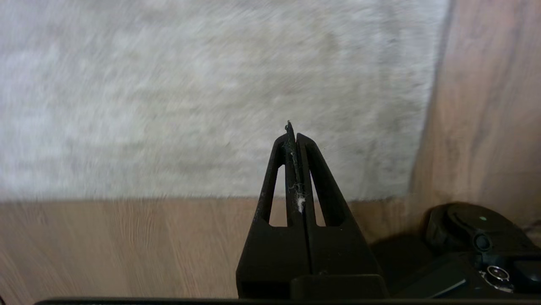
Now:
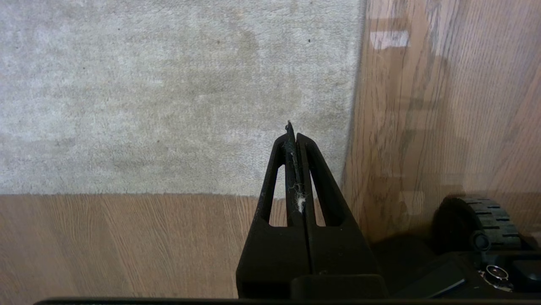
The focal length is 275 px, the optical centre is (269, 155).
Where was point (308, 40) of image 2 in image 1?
[390, 41]
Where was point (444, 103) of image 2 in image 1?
[521, 102]
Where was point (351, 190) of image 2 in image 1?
[418, 190]
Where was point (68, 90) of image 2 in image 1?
[141, 94]
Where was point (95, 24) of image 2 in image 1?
[175, 27]
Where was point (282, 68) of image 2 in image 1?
[361, 69]
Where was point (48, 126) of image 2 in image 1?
[118, 130]
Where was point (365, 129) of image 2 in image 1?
[438, 130]
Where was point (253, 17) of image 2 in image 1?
[336, 18]
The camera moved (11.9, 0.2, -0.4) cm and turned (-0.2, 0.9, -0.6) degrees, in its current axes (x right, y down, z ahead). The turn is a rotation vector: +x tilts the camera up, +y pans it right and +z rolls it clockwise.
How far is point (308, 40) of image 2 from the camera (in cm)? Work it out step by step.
Match in image 1: (390, 41)
Lens distortion: small
Corrected for the turn = (390, 41) rotated by (0.2, -0.9, 0.6) degrees = (386, 42)
Parallax in x = 386 - 308 = 78 px
Pixels from centre = 386 - 269 = 117 px
Depth = (focal length * move right - pixels from centre * move ahead) / parallax = (275 * 11.9 - 117 * (-0.4)) / 78 = (3272.5 - (-46.8)) / 78 = 3319.3 / 78 = 42.6 cm
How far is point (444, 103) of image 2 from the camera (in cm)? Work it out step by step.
Match in image 1: (521, 102)
Lens distortion: too large to triangulate
Depth ≈ 45.6 cm
